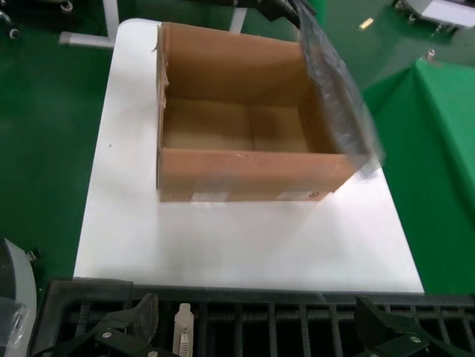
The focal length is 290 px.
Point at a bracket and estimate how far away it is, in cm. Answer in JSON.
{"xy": [184, 330], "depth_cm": 29.2}
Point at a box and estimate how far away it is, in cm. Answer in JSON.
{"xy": [246, 175], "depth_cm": 42.9}
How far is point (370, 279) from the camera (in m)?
0.519
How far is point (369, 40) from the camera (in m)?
2.213
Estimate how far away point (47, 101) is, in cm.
131.0
